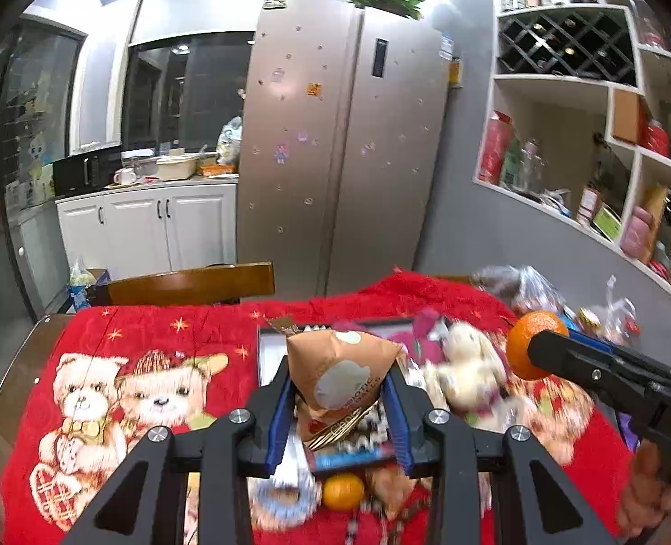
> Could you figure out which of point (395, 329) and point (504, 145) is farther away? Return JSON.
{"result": "point (504, 145)"}
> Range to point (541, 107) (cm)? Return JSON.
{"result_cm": 77.0}
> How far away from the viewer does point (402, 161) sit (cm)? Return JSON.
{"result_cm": 118.8}
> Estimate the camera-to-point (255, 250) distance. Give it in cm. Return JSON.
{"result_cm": 124.1}
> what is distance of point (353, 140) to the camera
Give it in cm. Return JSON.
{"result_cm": 109.8}
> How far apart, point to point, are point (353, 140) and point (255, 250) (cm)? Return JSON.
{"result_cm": 65.9}
